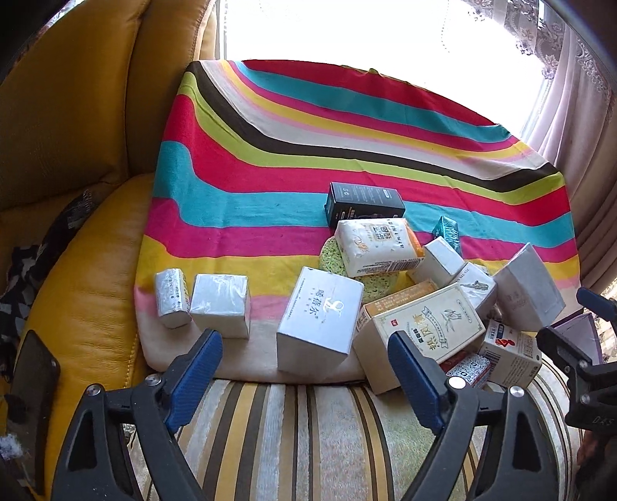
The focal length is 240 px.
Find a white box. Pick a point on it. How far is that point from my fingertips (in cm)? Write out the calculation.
Where the fingertips would meet: at (303, 328), depth ≈ 13.1 cm
White box: at (316, 329), depth ≈ 10.8 cm
Forward = object depth - fingertip depth = 10.8 - 13.1 = -2.3 cm
Right of the fingertips ≈ 0.6 cm
Down from the fingertips ≈ -0.6 cm
Distance = sqrt(forward^2 + right^2 + down^2) = sqrt((-2.3)^2 + 0.6^2 + (-0.6)^2) = 2.5 cm
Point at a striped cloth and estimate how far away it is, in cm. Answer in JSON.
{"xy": [258, 138], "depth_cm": 35.1}
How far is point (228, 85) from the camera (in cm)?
30.4
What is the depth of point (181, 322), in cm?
17.6
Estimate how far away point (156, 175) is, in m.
0.20
